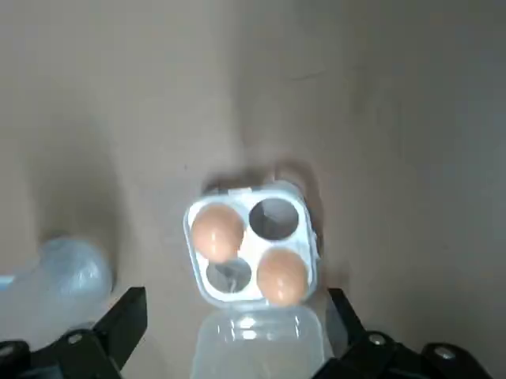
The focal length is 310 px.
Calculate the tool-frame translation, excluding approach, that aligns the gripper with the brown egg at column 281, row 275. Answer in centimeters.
right 2.8 and down 2.4
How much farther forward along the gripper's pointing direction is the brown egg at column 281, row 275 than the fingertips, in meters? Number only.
0.081
